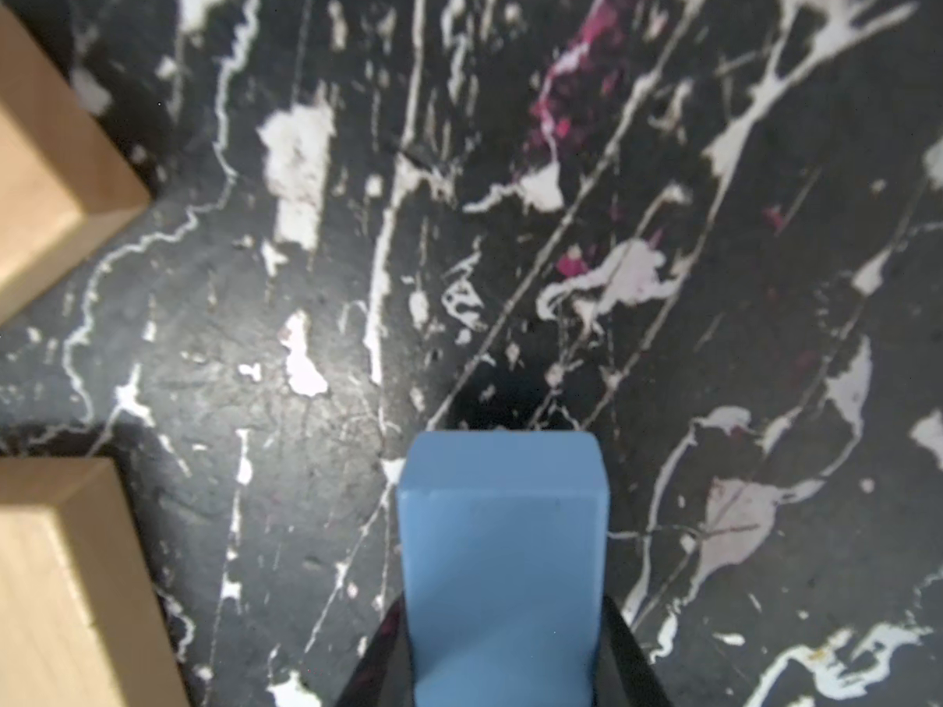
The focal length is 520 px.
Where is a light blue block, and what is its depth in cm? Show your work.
Pixel: (502, 496)
Edge pixels: (407, 608), (599, 608)
Size in the image = 599 - 407 = 192 px
True size ~ 2.8 cm
Distance from the camera = focal length * true size / size in the image = 520 * 2.8 / 192 = 7.6 cm
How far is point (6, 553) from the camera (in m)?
0.09
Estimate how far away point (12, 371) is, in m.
0.09
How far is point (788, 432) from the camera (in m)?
0.09
